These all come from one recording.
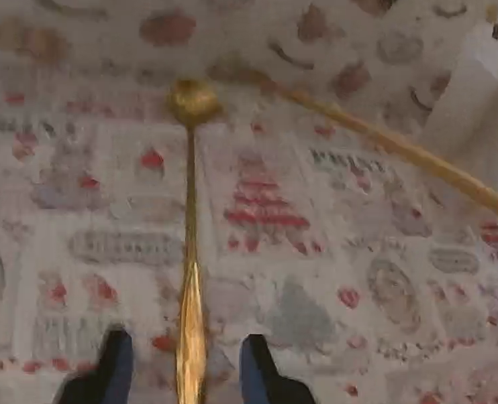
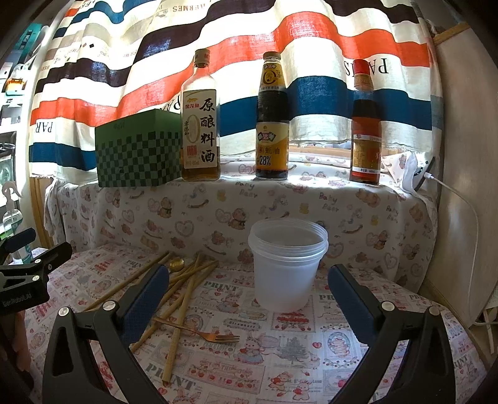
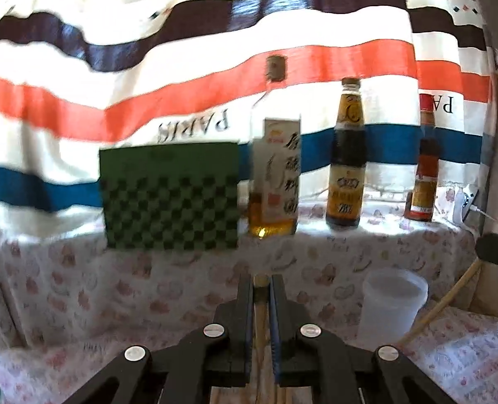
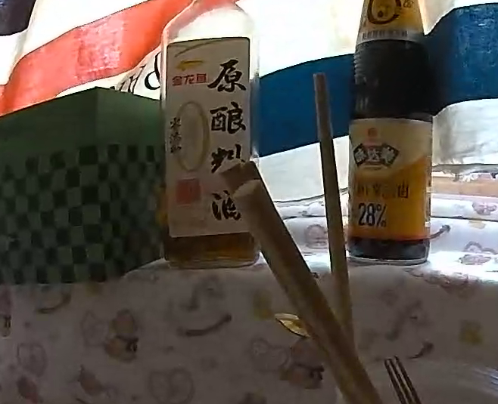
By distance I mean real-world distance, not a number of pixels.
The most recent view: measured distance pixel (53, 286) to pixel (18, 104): 21.4 cm
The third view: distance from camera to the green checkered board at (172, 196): 28.8 cm
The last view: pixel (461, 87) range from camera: 26.6 cm
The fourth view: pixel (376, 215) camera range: 30.5 cm
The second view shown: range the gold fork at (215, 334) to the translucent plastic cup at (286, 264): 11.5 cm
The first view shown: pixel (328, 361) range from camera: 14.4 cm
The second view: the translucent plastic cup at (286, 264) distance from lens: 19.0 cm
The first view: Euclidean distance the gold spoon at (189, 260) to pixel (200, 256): 0.5 cm
